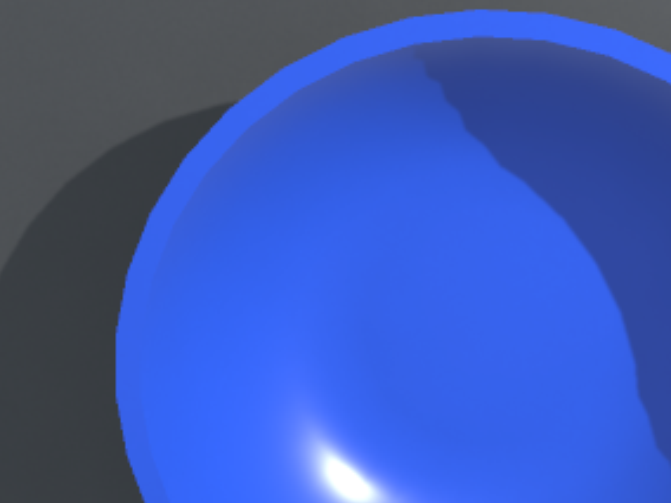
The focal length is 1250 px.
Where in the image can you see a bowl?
[490,364]

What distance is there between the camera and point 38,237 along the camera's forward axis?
0.591 feet

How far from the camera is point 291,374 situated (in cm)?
17.4

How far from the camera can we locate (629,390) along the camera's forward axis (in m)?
0.172

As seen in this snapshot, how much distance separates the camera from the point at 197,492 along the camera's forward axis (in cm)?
16.2

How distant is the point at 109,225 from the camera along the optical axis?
0.179 meters

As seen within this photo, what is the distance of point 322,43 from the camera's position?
0.553ft

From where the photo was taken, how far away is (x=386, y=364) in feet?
0.573
